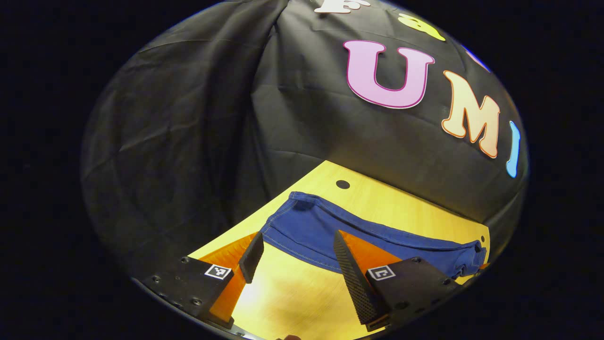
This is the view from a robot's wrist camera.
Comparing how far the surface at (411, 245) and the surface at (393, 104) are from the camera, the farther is the surface at (393, 104).
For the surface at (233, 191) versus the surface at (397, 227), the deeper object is the surface at (233, 191).
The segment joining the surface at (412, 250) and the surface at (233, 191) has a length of 0.783 m.
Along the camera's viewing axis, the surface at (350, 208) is 0.430 m out.
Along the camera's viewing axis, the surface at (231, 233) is 0.300 m out.
